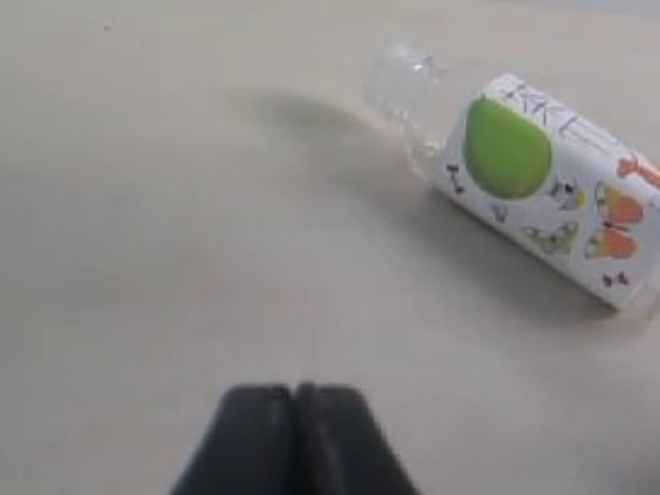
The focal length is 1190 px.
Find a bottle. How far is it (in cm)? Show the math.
Location: (503, 149)
Endpoints: (494, 226), (571, 109)
Span in pixels = sqrt((571 - 494)**2 + (226 - 109)**2) = 140 px
Physical span ~ 6.8 cm
Distance from the camera = focal length * physical span / span in pixels = 1190 * 6.8 / 140 = 57.8 cm
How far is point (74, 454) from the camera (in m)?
0.398
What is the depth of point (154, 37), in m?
0.635
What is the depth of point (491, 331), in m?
0.526
